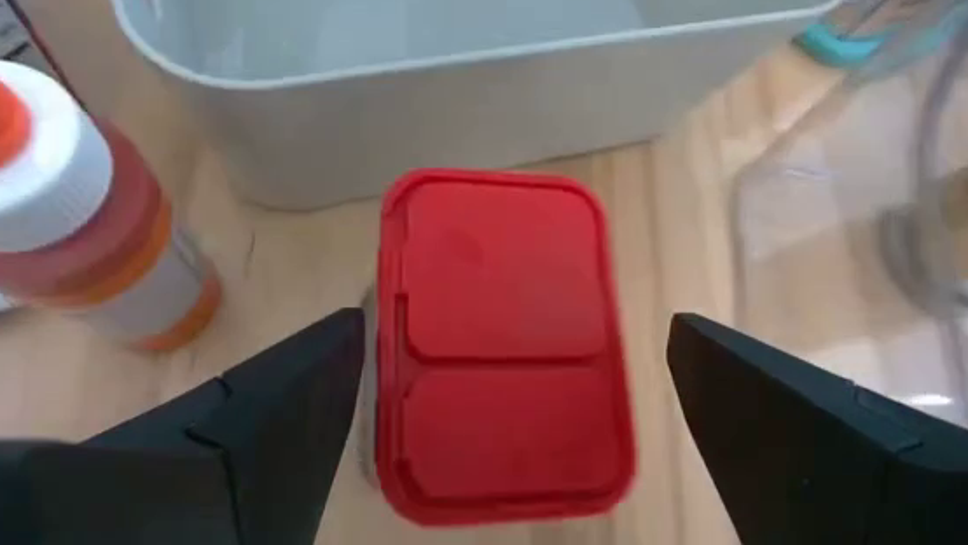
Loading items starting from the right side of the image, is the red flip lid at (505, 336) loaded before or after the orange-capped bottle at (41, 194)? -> before
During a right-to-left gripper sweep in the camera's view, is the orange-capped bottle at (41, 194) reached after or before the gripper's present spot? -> after
